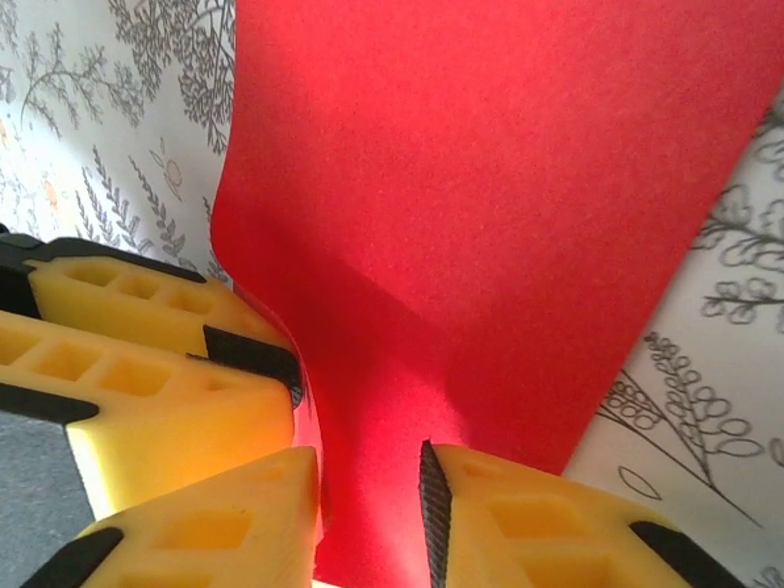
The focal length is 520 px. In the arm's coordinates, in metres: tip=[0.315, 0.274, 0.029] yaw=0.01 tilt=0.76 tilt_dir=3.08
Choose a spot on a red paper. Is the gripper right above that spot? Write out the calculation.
Red paper: pixel (484, 150)
Spot straight below the gripper: (430, 421)
Error right in the image ≈ 0.009 m
Error up in the image ≈ 0.055 m
Image right, in the arm's axes = (cos(yaw), sin(yaw)) = (cos(0.01), sin(0.01)) = (1.000, 0.010)
Image up, in the arm's axes = (-sin(yaw), cos(yaw)) = (-0.010, 1.000)
Move = error right · image right + error up · image up = 0.009 · (1.000, 0.010) + 0.055 · (-0.010, 1.000) = (0.008, 0.055) m
Goal = tip + move = (0.315, 0.274) + (0.008, 0.055) = (0.323, 0.329) m
Length of the move = √(0.008² + 0.055²) = 0.056 m
Lined up (within 0.02 m)? 0.056 ≥ 0.02, so no
